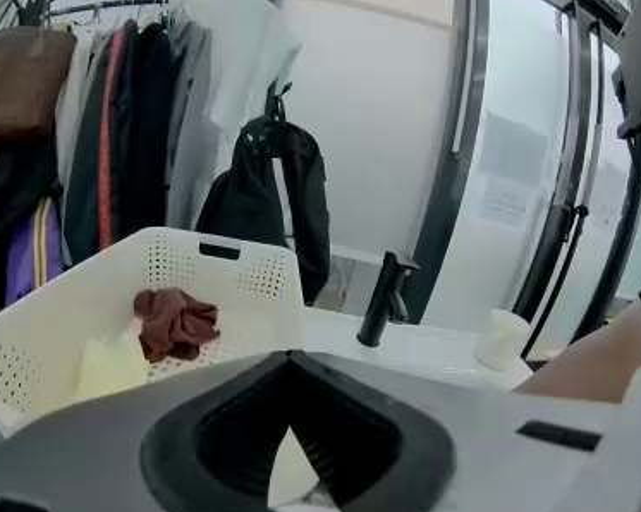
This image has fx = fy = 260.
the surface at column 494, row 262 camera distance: 133 cm
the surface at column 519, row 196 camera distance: 121 cm
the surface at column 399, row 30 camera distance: 95 cm
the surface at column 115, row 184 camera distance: 50 cm
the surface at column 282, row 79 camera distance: 64 cm
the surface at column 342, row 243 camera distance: 129 cm
